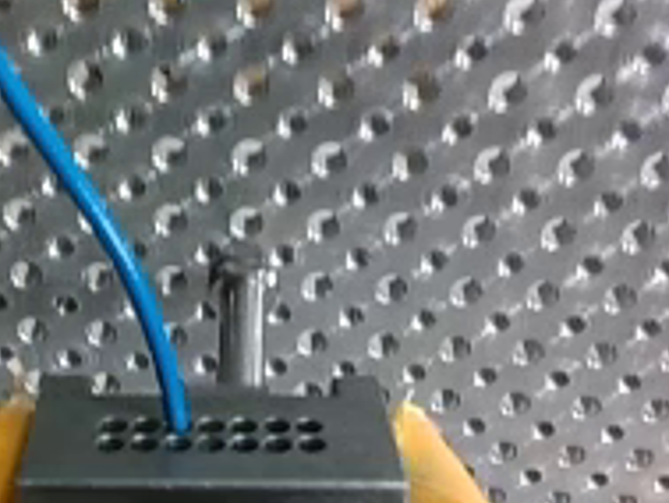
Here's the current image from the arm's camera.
Question: What's the camera depth reading for point [23, 69]? In mm, please. Roughly is fine. Number only.
Answer: 252

Question: How far back from the lens is the connector at [210, 462]? In mm, please. Roughly is fine. Number only.
Answer: 112

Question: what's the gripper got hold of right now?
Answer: it's holding a dark block with two rows of small holes between its yellowish fingers.

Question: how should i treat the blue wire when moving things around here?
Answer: move gently and leave it some slack so it doesn't get yanked or sharply bent.

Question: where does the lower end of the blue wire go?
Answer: it goes into one of the holes in the dark block.

